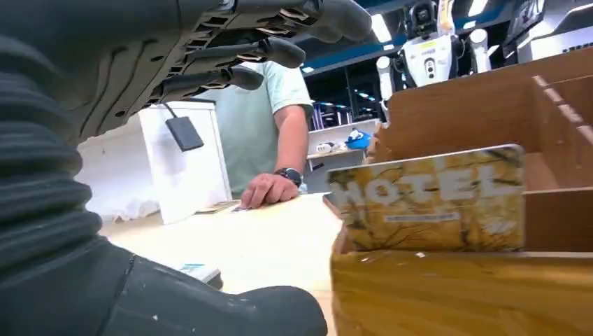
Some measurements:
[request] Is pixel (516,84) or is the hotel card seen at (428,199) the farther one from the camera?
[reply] pixel (516,84)
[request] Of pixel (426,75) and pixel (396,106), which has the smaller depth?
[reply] pixel (396,106)
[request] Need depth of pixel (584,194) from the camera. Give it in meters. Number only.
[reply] 0.103
